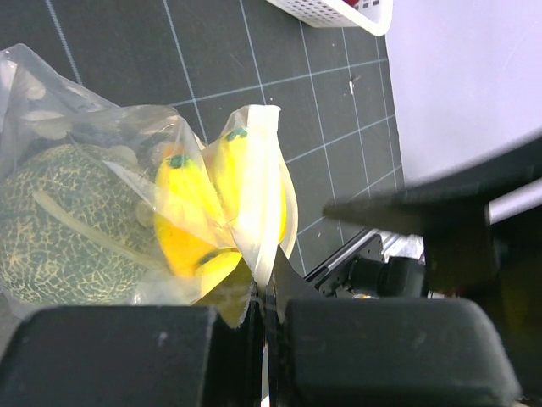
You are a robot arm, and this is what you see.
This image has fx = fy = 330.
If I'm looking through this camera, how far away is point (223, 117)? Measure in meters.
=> Approximately 0.398 meters.
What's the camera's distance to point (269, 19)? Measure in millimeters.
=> Roughly 435 millimeters from the viewpoint.
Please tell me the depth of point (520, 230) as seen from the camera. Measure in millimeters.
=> I'd estimate 160 millimeters.
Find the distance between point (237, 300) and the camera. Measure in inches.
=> 3.1 inches.
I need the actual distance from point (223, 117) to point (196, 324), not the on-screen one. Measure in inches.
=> Somewhere around 15.2 inches.
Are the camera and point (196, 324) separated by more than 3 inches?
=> Nope.
